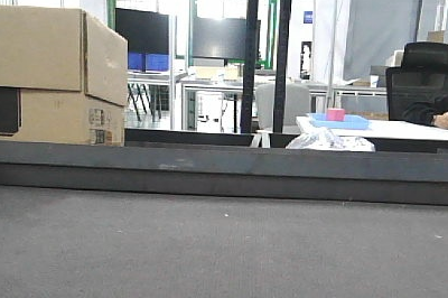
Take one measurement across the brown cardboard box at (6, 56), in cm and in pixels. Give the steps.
True size ≈ 20.9 cm
Opposite edges: (2, 138), (9, 5)
Size in the image = sqrt((9 - 2)^2 + (138 - 5)^2) = 133 px
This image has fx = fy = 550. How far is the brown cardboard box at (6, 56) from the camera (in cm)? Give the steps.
Depth = focal length * true size / size in the image = 550 * 20.9 / 133 = 86.4 cm
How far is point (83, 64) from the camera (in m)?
0.899
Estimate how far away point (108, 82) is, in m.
1.004
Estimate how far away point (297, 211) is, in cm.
83.9
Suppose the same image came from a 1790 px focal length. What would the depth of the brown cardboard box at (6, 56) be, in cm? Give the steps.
Depth = focal length * true size / size in the image = 1790 * 20.9 / 133 = 281.3 cm
